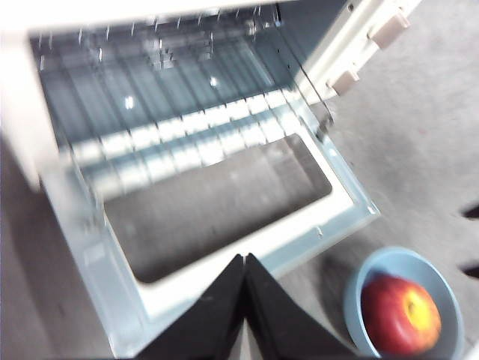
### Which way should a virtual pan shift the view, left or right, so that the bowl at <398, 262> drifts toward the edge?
left

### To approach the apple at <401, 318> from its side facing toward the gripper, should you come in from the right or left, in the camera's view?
left

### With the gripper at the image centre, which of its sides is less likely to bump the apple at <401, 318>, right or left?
left

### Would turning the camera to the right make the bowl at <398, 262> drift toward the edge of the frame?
no

